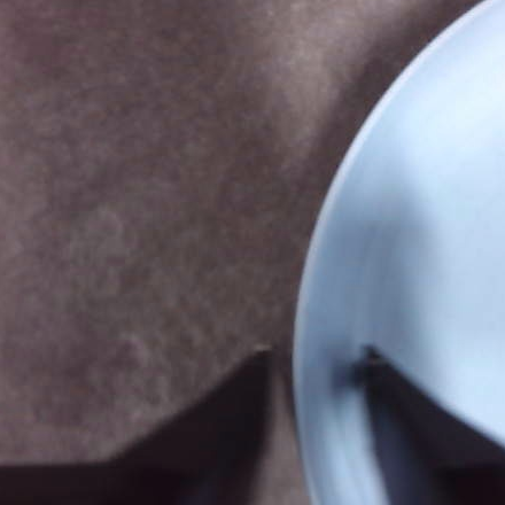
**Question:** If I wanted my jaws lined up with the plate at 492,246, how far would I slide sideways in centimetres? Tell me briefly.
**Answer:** Best guess: 5.0 centimetres right.

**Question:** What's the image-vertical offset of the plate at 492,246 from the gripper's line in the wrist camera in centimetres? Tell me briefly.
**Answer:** Jog 2.3 centimetres up.

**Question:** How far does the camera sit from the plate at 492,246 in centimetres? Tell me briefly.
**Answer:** 14.8 centimetres from the camera.

